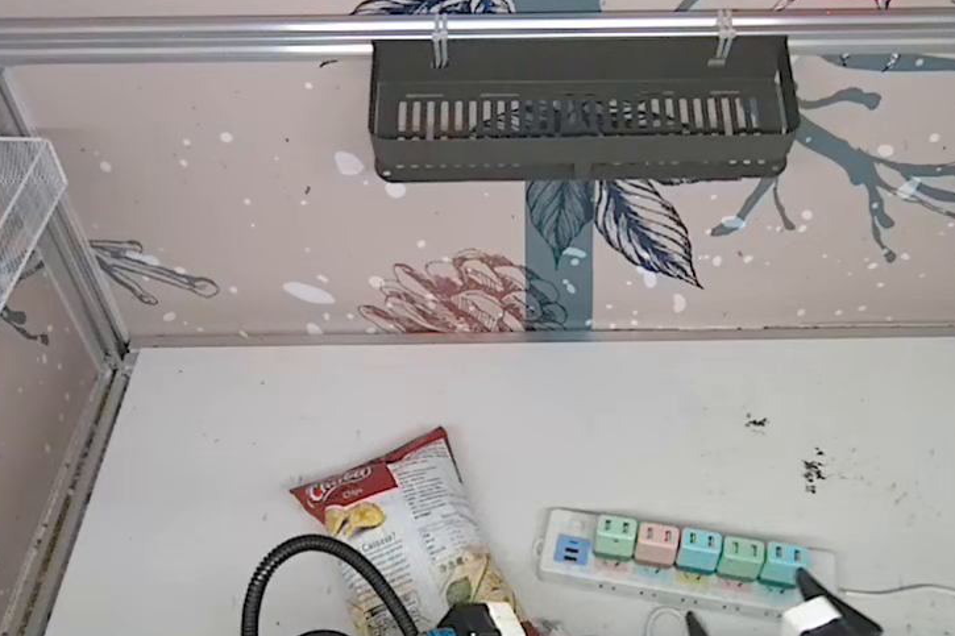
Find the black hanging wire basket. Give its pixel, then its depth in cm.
(444, 109), 95.6 cm
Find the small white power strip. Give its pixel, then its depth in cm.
(647, 422), 113.3 cm
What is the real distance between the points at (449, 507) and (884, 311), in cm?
65.2
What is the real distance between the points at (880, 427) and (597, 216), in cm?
42.0
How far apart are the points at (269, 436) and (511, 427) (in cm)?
29.1
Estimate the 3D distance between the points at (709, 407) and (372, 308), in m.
0.450
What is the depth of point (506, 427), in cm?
113.1
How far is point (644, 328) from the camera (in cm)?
126.3
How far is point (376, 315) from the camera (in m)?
1.260
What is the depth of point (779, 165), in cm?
92.6
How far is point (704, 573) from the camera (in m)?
0.970
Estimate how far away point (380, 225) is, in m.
1.148
